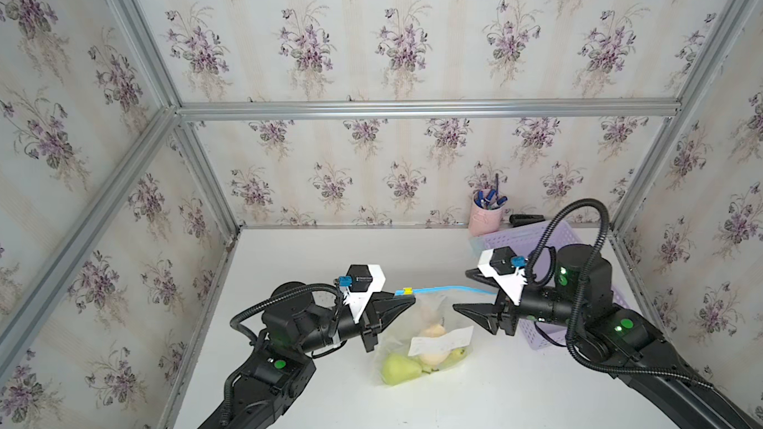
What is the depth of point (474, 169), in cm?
114.2
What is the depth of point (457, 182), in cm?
116.4
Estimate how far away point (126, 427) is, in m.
0.819
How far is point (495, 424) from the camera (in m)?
0.864
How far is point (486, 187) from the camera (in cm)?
118.2
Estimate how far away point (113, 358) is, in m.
0.786
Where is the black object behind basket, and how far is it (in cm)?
(515, 220), 124.9 cm
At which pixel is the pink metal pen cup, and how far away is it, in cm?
(481, 220), 115.0 cm
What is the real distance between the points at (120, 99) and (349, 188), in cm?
54.7
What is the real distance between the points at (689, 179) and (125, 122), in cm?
127.1
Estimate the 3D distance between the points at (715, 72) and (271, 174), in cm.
109.6
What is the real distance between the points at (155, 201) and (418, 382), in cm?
71.5
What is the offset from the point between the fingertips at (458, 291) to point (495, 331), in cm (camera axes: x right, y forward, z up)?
5.1, -5.3, -5.8
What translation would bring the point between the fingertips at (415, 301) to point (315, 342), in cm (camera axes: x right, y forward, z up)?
-14.9, -5.6, -5.6
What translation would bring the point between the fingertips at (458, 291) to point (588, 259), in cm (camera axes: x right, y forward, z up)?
15.7, -13.9, 5.2
